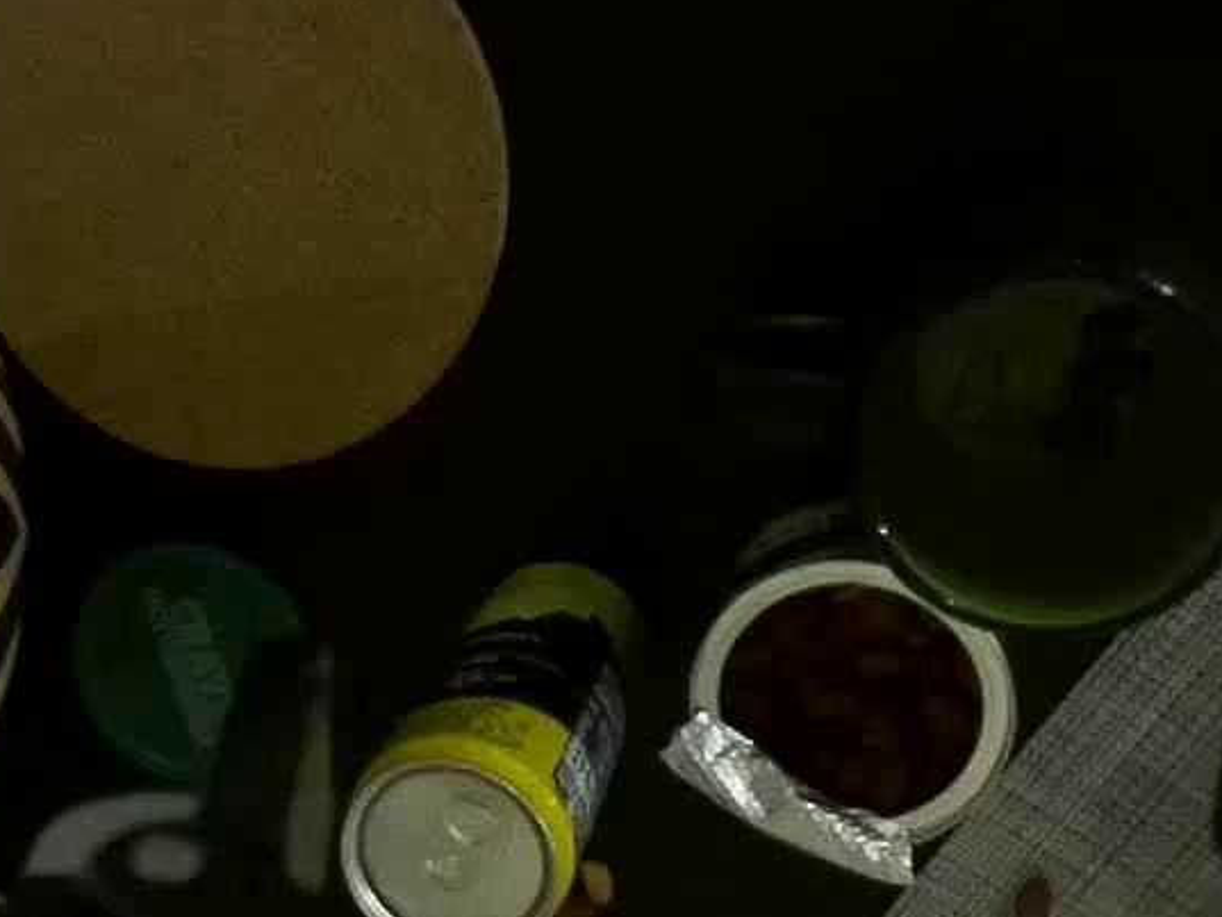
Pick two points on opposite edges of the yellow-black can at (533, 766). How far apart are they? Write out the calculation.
True span ~ 5.8 cm
Edge pixels: (396, 724), (608, 789)
Apparent span = sqrt((608 - 396)**2 + (789 - 724)**2) = 222 px
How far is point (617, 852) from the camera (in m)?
0.56
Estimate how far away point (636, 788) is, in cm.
54.6
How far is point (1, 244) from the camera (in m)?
0.54
